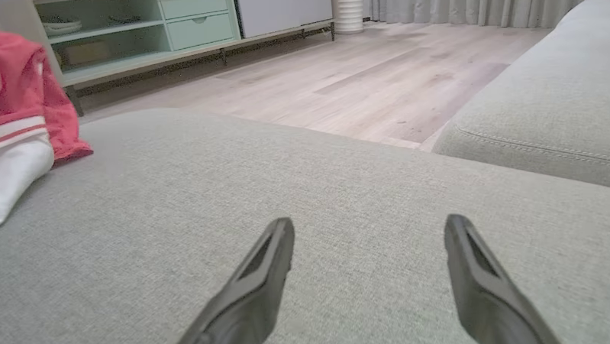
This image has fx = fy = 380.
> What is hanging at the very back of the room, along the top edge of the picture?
It is a grey curtain.
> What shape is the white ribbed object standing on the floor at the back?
Roughly a cylinder
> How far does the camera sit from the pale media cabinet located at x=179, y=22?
2095 mm
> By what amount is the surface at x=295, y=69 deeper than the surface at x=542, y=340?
2257 mm
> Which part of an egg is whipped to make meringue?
The egg white
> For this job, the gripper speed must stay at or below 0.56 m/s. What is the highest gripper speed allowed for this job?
0.56 m/s
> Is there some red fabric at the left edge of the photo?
Yes, there is.
